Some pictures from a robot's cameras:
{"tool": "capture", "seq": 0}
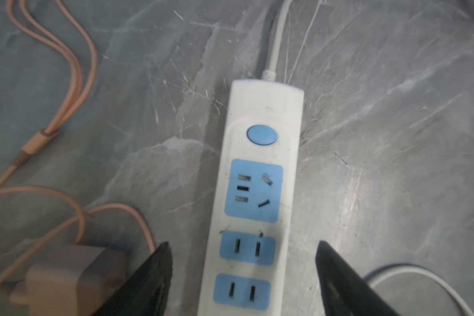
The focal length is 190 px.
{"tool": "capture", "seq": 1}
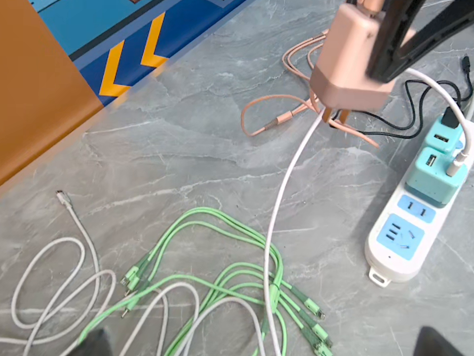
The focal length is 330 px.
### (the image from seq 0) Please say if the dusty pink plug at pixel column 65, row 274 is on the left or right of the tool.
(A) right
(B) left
B

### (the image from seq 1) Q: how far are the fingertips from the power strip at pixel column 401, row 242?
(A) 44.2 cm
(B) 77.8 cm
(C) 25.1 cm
C

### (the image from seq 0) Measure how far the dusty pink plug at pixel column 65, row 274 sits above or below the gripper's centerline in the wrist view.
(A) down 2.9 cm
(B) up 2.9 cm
A

